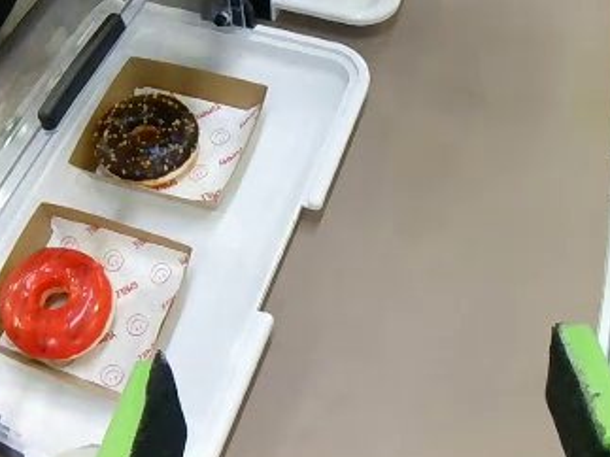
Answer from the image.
The real width of the chocolate donut at column 146, row 135 is roughly 93 mm.
The distance of the red donut at column 59, row 303 from the chocolate donut at column 146, row 135 is about 169 mm.
